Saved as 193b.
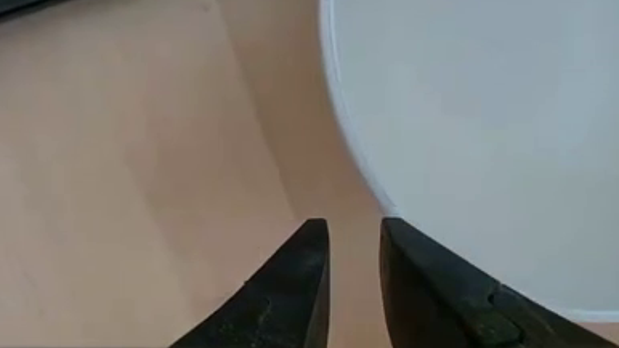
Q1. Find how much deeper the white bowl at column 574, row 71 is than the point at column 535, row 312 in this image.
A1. Around 0.114 m.

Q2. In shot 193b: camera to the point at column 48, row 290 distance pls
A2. Around 0.181 m.

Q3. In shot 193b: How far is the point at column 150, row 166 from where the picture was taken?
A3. Around 0.179 m.

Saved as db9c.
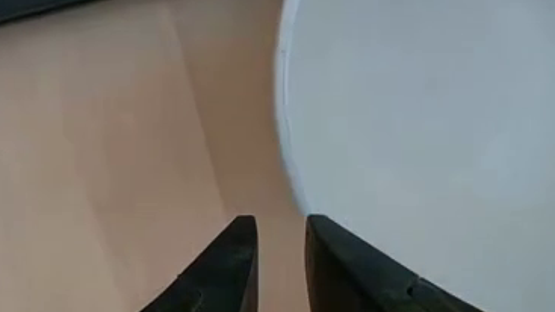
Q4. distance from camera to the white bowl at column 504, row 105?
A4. Around 0.187 m.

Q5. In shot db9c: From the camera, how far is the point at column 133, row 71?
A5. Around 0.172 m.

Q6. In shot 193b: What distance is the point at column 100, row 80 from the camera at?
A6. Around 0.172 m.

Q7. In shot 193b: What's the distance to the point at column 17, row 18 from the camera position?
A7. Around 0.165 m.

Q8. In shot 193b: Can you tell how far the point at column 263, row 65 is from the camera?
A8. Around 0.179 m.

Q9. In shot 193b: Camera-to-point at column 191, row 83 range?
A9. Around 0.177 m.

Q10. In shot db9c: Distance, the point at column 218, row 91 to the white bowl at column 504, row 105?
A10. Around 0.105 m.

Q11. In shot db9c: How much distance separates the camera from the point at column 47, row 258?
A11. Around 0.176 m.

